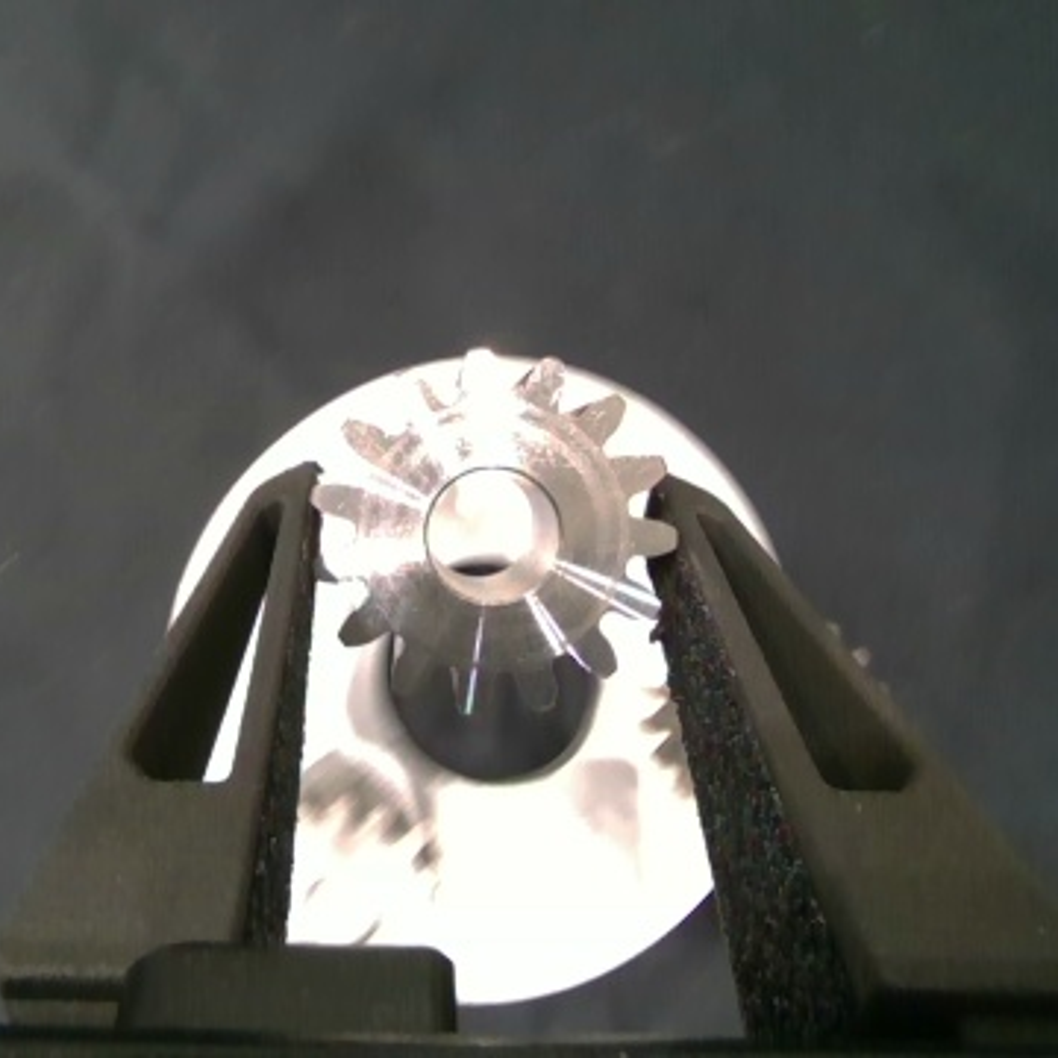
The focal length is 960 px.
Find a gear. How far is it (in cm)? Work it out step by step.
Pixel: (492, 548)
Edge pixels: (328, 560), (627, 507)
Apparent span = sqrt((627 - 328)**2 + (560 - 507)**2) = 304 px
Actual span ~ 3.5 cm
Distance = focal length * actual span / apparent span = 960 * 3.5 / 304 = 11.1 cm
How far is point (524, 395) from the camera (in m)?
0.109
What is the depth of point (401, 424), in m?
0.112
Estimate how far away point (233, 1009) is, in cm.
6.0
